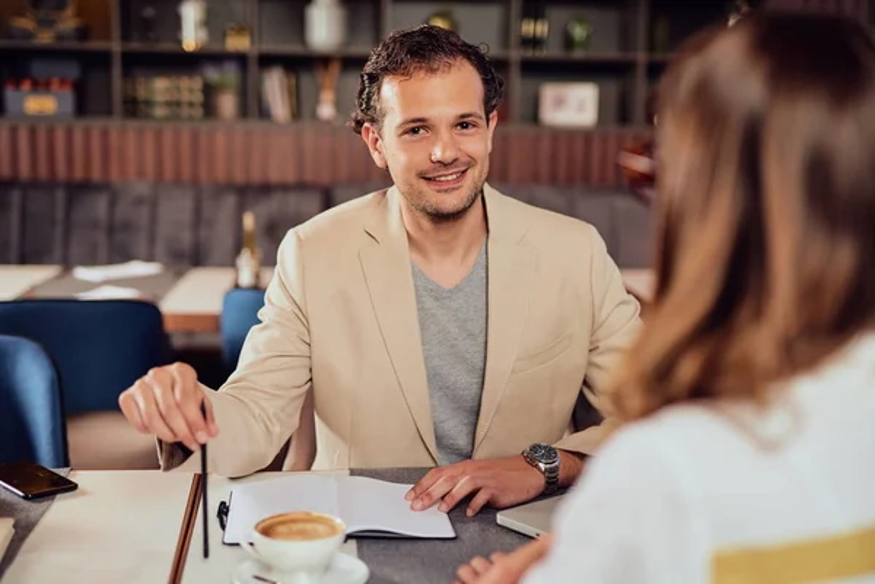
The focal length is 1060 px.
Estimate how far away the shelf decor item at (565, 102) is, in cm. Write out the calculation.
Edges: (538, 104), (598, 104)
True size ≈ 30.5 cm
Size in pixels = 598 − 538 = 60 px
Depth = focal length × true size / size in pixels = 1060 × 30.5 / 60 = 538.8 cm
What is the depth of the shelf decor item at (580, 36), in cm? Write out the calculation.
Edges: (578, 16), (578, 52)
True size ≈ 18.2 cm
Size in pixels = 52 − 16 = 36 px
Depth = focal length × true size / size in pixels = 1060 × 18.2 / 36 = 535.9 cm
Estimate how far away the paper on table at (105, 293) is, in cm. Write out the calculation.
Edges: (77, 294), (142, 293)
True size ≈ 19.4 cm
Size in pixels = √((142 − 77)² + (294 − 293)²) = 65 px
Depth = focal length × true size / size in pixels = 1060 × 19.4 / 65 = 316.4 cm
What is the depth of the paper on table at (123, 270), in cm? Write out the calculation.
Edges: (73, 275), (163, 266)
True size ≈ 30.9 cm
Size in pixels = √((163 − 73)² + (275 − 266)²) = 90 px
Depth = focal length × true size / size in pixels = 1060 × 30.9 / 90 = 363.9 cm
